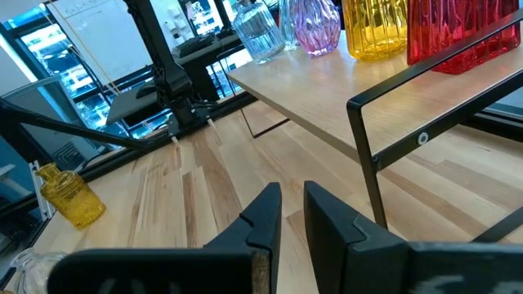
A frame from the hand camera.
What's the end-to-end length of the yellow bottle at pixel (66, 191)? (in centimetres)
roughly 13 centimetres
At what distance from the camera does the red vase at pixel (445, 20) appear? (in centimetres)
roughly 19 centimetres
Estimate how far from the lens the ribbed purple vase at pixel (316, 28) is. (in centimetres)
roughly 34 centimetres
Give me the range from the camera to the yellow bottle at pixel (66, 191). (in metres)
roughly 0.48 metres
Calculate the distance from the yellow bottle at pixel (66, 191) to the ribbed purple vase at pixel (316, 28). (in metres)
roughly 0.51 metres
